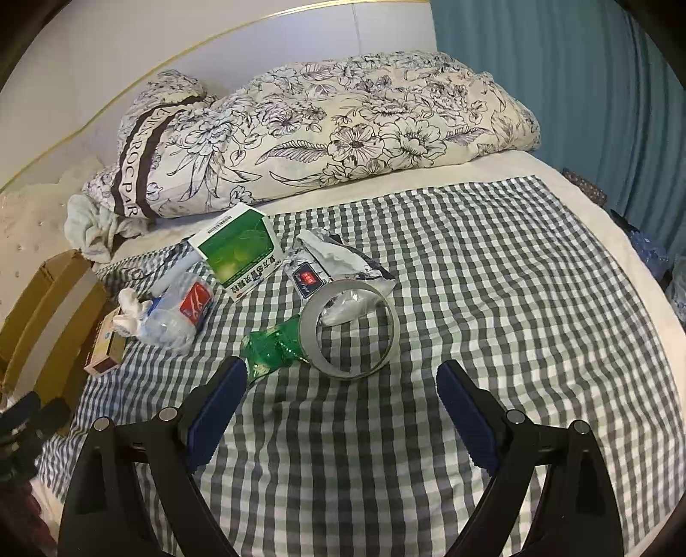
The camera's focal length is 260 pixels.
Range to pixel (485, 265)? (in mm)
About 276 millimeters
Out of pixel (368, 336) and pixel (493, 178), which is closer in?
Pixel (368, 336)
Depth reading at pixel (271, 161)? (in mm)
About 428 millimeters
Based on this photo, what's the distance between pixel (271, 161) and pixel (528, 240)? (in mm)
About 433 millimeters
How far back is pixel (528, 240) relative to pixel (487, 372), as seen by the camera? (in mm)
About 91 millimeters
distance camera pixel (428, 477)
(in mm)
About 148 millimeters
Measure how far pixel (368, 336) and pixel (493, 178) are from each other. (in mm)
About 405 millimeters
